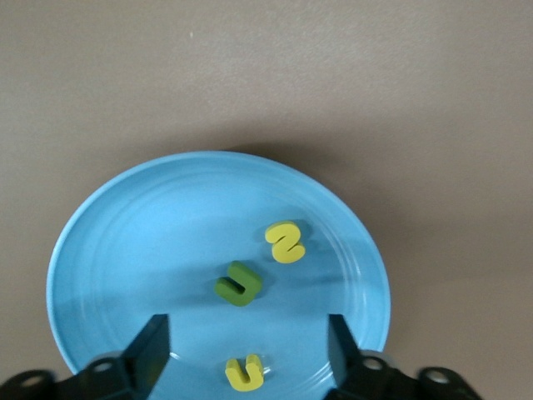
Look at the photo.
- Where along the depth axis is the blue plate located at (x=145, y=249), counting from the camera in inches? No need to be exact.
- The depth of the blue plate is 8 inches.
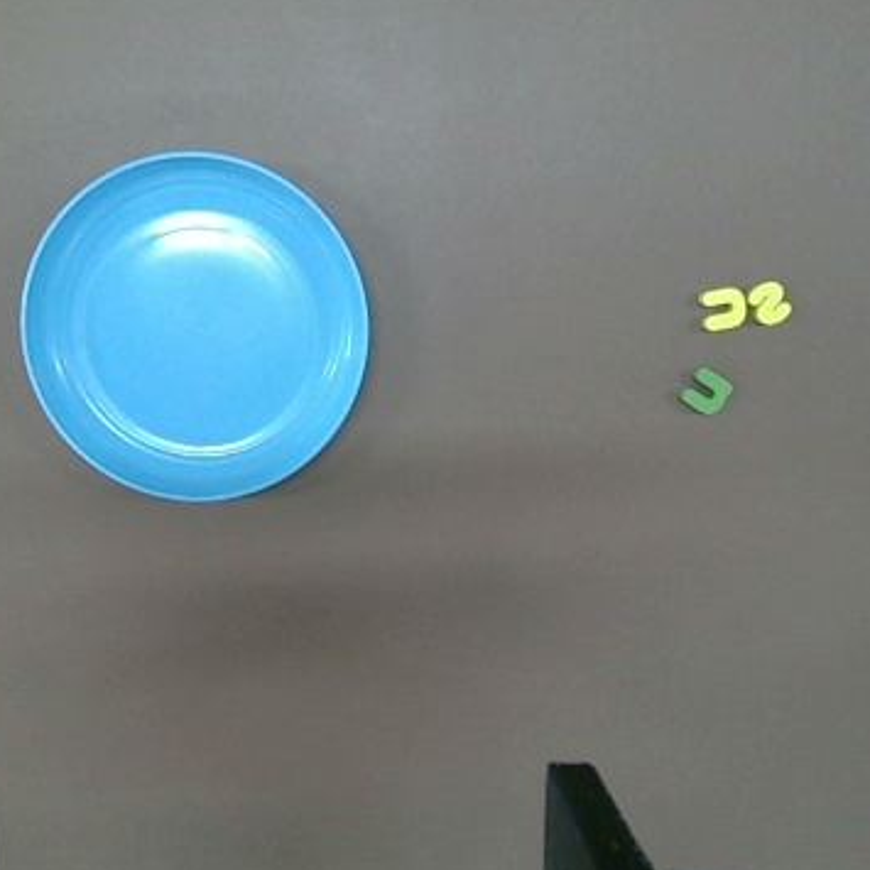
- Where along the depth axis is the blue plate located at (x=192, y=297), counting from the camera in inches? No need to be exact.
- The depth of the blue plate is 22 inches.
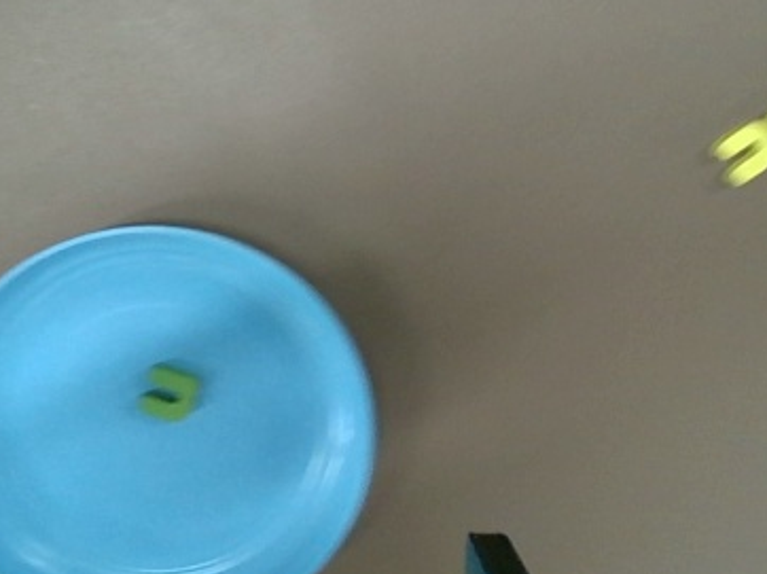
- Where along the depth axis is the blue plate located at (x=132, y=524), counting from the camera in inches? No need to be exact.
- The depth of the blue plate is 15 inches.
